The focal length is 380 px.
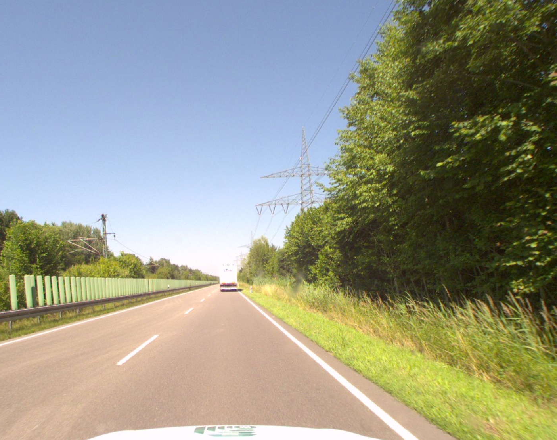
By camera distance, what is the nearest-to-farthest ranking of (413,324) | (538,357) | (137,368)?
(538,357), (137,368), (413,324)

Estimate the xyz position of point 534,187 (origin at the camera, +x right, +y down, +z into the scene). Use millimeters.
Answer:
(4981, -549, 8732)

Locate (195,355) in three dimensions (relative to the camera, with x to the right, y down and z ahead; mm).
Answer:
(-1741, 2753, 7499)

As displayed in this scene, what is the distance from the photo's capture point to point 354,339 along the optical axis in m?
8.81

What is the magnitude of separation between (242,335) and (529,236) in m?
6.84

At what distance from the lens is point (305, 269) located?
29425mm

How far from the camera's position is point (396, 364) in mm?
6599

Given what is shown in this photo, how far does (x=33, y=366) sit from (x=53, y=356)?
0.97 m

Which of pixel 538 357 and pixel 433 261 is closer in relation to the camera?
pixel 538 357

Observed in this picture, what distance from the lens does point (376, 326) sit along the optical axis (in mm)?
11213

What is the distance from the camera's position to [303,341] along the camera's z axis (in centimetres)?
955

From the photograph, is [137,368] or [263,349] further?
[263,349]

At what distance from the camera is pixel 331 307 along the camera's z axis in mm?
16878

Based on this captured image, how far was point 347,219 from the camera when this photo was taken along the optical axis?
1614cm

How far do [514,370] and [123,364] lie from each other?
6299 mm

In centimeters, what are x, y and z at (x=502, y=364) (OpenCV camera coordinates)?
(335, 221, 619)

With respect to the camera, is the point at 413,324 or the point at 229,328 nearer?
the point at 413,324

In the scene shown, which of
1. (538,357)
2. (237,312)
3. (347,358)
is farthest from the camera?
(237,312)

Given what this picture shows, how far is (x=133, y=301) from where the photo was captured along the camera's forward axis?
2846 centimetres

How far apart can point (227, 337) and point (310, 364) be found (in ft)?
12.1

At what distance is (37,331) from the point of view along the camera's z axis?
11.7m

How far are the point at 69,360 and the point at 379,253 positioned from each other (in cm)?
1366

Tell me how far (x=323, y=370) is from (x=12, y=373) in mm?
5435
